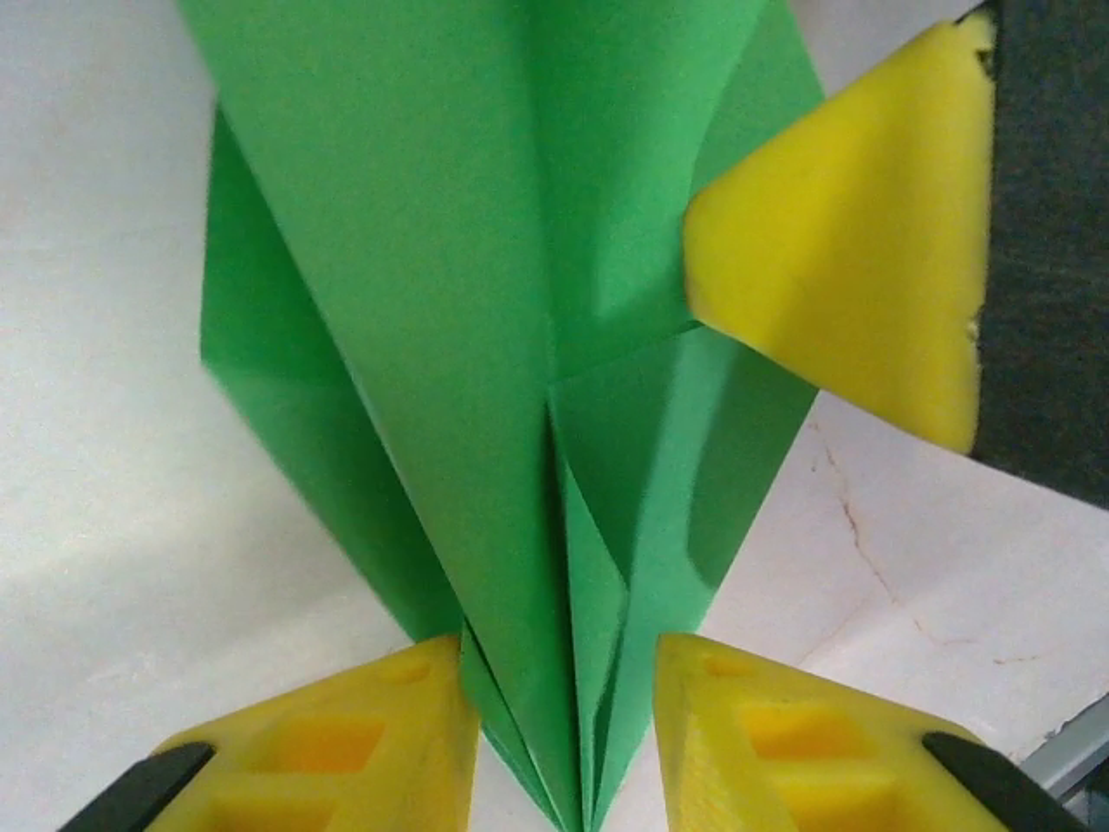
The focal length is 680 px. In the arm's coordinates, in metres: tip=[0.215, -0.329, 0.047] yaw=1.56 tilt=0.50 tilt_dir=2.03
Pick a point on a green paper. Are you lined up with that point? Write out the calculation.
Green paper: at (479, 169)
Spot straight below the gripper: (566, 668)
Gap right in the picture ≈ -0.011 m
Gap up in the picture ≈ 0.064 m
Picture right, in the arm's axes = (cos(yaw), sin(yaw)) = (cos(1.56), sin(1.56)) = (0.011, 1.000)
Picture up, in the arm's axes = (-sin(yaw), cos(yaw)) = (-1.000, 0.011)
Move = gap right × picture right + gap up × picture up = -0.011 × (0.011, 1.000) + 0.064 × (-1.000, 0.011) = (-0.064, -0.010) m
New position = tip + move = (0.215, -0.329) + (-0.064, -0.010) = (0.151, -0.339) m
Distance to move = √((-0.064)² + (-0.010)²) = 0.065 m
Lined up (within 0.02 m)? 0.065 ≥ 0.02, so no
